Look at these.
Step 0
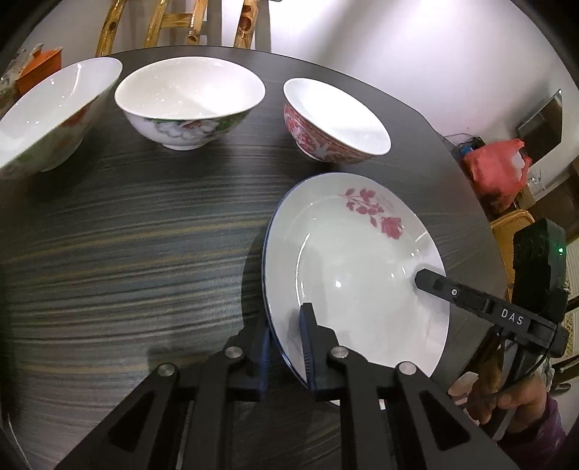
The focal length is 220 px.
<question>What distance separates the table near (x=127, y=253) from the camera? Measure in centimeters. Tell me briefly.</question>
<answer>It's about 11.1 centimeters away.</answer>
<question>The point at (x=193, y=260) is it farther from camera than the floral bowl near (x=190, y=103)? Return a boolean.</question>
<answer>false</answer>
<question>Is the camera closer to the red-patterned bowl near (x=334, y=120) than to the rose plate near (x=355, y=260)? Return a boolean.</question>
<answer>false</answer>
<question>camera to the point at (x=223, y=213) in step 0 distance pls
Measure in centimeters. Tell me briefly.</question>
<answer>Somewhere near 14.6 centimeters.</answer>
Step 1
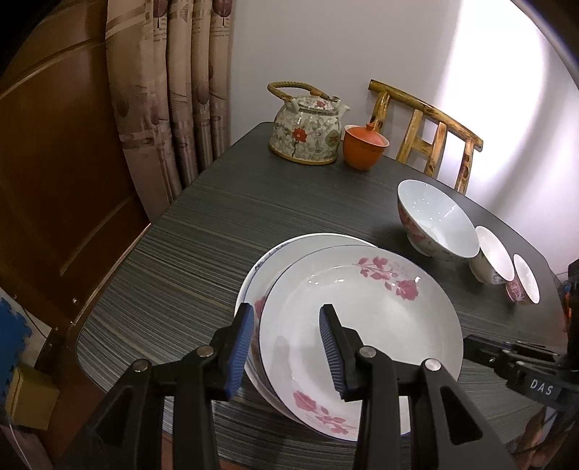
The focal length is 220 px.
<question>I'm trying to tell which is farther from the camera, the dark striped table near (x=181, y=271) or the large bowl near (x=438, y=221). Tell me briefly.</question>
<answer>That would be the large bowl.</answer>
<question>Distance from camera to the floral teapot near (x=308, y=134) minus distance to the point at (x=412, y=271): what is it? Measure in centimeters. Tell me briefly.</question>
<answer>The floral teapot near (x=308, y=134) is farther by 13.8 centimeters.</answer>
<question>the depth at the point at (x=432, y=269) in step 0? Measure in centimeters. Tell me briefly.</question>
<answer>It's 17.1 centimeters away.</answer>
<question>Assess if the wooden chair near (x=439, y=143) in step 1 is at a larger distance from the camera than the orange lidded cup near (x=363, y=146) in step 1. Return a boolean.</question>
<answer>true</answer>
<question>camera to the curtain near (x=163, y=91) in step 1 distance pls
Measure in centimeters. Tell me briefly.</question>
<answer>Roughly 42.9 centimeters from the viewpoint.</answer>
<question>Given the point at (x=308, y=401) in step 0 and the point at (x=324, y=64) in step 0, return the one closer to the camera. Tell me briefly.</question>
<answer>Going with the point at (x=308, y=401) in step 0.</answer>
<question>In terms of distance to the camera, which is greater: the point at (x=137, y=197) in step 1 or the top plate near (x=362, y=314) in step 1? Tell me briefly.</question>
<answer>Probably the point at (x=137, y=197) in step 1.</answer>
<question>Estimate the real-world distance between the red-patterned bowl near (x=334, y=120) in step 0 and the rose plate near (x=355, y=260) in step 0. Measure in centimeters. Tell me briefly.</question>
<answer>About 15.5 centimeters.</answer>
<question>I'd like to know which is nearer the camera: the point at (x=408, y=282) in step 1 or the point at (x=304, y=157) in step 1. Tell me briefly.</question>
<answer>That would be the point at (x=408, y=282) in step 1.</answer>
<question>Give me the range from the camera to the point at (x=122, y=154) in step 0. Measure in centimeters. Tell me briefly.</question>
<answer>Depth: 13.1 centimeters.</answer>
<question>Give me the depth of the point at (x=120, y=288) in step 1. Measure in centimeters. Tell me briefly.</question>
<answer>It's roughly 18.4 centimeters from the lens.</answer>
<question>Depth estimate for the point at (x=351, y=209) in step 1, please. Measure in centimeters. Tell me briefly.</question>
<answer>31.3 centimeters from the camera.</answer>
